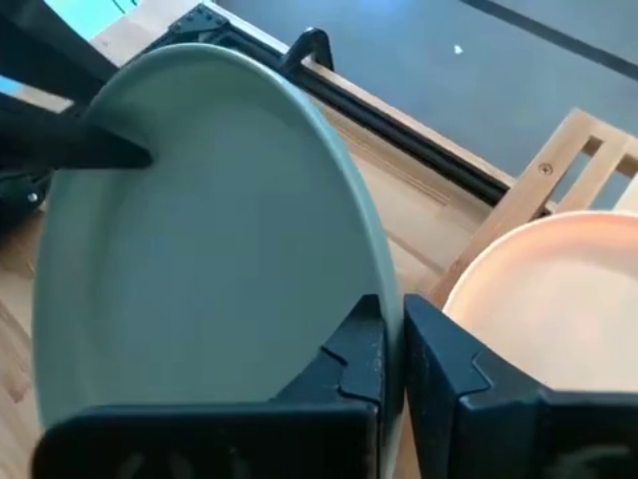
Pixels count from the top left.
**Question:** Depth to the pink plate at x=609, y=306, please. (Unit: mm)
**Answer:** Around 224 millimetres.

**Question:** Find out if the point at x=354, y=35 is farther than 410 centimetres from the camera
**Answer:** No.

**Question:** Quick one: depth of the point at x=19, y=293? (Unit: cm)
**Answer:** The point at x=19, y=293 sits about 48.0 centimetres away.

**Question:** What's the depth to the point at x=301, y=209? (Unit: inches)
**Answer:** The depth is 5.1 inches.

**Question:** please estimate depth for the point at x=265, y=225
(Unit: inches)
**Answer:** Maybe 5.6 inches.

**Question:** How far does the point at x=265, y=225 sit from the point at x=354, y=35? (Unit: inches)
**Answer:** They're about 74.7 inches apart.

